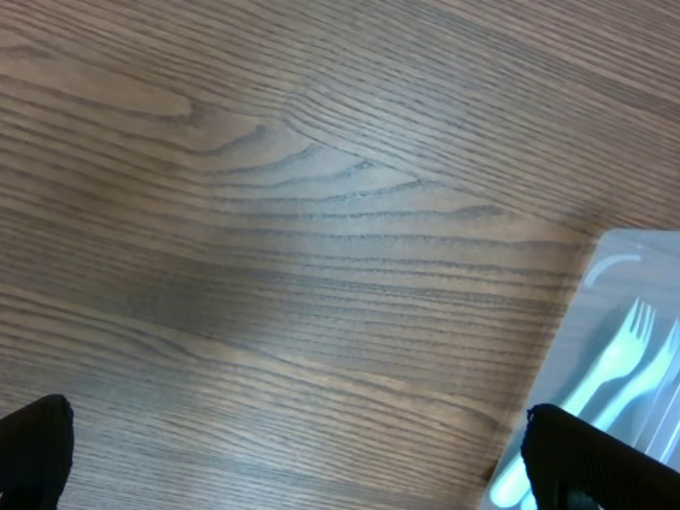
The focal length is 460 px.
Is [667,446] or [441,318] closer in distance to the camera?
[441,318]

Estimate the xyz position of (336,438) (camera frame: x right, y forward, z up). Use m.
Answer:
(-0.002, 0.284, -0.113)

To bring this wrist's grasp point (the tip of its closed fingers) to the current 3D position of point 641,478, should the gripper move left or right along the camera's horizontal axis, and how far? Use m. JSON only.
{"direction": "right", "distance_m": 0.051}

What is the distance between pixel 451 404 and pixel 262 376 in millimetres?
121

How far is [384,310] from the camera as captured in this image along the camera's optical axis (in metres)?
0.277

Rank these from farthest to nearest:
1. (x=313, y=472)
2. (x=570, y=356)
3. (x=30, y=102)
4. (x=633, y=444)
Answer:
(x=633, y=444) → (x=570, y=356) → (x=313, y=472) → (x=30, y=102)

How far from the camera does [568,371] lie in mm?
310

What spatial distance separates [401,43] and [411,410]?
0.216m

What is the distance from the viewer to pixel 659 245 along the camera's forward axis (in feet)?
1.007

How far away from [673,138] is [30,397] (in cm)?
41.0

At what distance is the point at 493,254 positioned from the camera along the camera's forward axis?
11.25 inches

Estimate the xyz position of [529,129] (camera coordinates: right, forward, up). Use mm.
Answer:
(110, 277, 73)

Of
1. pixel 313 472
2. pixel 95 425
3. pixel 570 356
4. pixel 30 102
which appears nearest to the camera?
pixel 30 102

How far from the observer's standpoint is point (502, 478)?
12.20 inches

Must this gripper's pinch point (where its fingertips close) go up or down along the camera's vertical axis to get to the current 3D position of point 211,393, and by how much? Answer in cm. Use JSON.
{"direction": "down", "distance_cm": 4.6}

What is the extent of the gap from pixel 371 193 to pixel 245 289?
0.294ft

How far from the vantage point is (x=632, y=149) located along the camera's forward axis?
294 millimetres

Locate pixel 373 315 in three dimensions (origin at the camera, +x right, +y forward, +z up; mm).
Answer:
(19, 276, -36)

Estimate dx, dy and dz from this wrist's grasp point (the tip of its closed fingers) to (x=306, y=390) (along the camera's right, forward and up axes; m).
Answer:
(-0.011, 0.180, -0.047)

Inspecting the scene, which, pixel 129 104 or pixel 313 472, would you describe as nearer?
pixel 129 104

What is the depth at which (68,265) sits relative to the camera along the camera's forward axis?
0.234 metres

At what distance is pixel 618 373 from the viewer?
12.53 inches

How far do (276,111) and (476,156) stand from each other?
11.8 centimetres

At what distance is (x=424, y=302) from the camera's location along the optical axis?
28.1cm

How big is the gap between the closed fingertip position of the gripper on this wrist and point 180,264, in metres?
0.174

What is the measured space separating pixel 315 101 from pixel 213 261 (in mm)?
103

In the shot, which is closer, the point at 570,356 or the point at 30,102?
the point at 30,102
